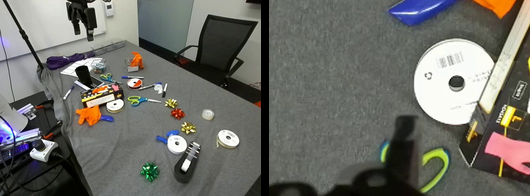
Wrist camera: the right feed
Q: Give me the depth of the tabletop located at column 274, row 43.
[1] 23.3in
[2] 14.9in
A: [1]
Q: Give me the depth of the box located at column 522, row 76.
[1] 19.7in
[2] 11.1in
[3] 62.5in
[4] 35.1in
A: [1]
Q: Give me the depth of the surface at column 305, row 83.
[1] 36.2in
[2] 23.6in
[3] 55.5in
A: [2]
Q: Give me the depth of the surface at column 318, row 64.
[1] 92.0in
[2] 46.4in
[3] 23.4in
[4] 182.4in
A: [3]
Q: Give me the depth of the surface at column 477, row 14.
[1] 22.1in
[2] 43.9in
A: [1]
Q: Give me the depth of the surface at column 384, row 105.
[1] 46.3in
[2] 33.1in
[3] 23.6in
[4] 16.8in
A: [3]
